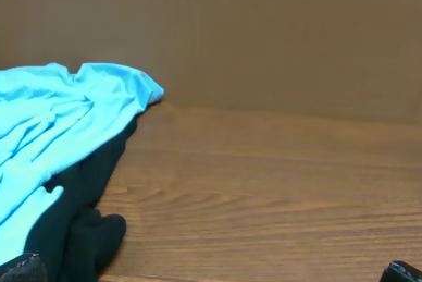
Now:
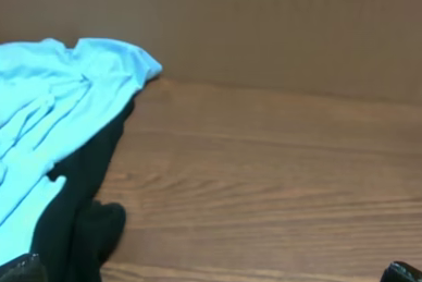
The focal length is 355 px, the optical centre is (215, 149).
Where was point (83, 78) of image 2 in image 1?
[85, 99]
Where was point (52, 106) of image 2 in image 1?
[53, 122]
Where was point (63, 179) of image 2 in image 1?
[61, 189]
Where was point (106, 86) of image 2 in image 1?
[108, 106]
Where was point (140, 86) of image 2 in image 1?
[143, 108]
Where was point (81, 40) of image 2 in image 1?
[84, 65]
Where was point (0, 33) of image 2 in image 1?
[5, 59]
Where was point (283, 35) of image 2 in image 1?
[284, 57]
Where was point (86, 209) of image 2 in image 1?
[84, 219]
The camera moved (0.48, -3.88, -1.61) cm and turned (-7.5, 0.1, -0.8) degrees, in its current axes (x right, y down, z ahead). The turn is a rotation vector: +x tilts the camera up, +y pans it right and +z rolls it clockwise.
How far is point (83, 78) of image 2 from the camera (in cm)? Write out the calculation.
Match in image 1: (85, 99)
Lens distortion: small
Without the rotation = (85, 99) rotated by (7.5, -0.1, 0.8) degrees = (82, 48)
Parallax in y = 48 - 78 = -30 px
Pixels from centre = 48 - 149 = -101 px
Depth = (focal length * move down - pixels from centre * move ahead) / parallax = (355 * (-3.88) - (-101) * (-1.61)) / (-30) = (-1377.4 - 162.61) / (-30) = -1540.01 / (-30) = 51.3 cm
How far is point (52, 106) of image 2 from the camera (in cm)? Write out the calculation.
Match in image 1: (53, 122)
Lens distortion: small
Without the rotation = (53, 122) rotated by (7.5, -0.1, 0.8) degrees = (50, 72)
Parallax in y = 72 - 106 = -34 px
Pixels from centre = 72 - 149 = -77 px
Depth = (focal length * move down - pixels from centre * move ahead) / parallax = (355 * (-3.88) - (-77) * (-1.61)) / (-34) = (-1377.4 - 123.97) / (-34) = -1501.37 / (-34) = 44.2 cm
